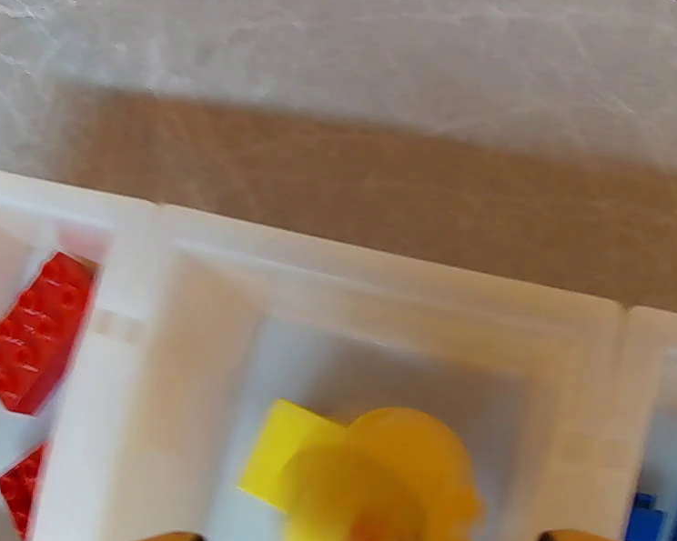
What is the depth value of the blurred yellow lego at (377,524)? ~13.2 centimetres
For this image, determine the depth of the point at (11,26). ~31.4 centimetres
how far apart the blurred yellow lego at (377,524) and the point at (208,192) ~16.2 centimetres
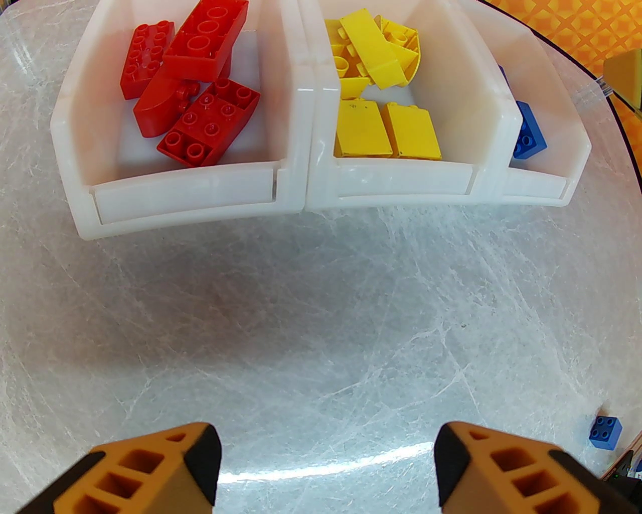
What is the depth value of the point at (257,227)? ~19.2 centimetres
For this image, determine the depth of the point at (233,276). ~18.5 centimetres
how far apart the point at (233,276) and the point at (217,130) ~8.3 centimetres
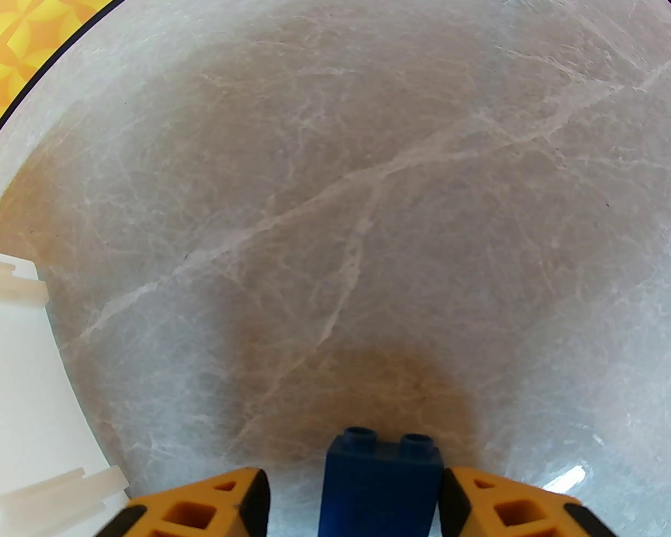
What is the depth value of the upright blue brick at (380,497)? ~8.0 centimetres
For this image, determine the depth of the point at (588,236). ~9.9 centimetres
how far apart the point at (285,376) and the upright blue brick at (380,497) ~4.7 centimetres
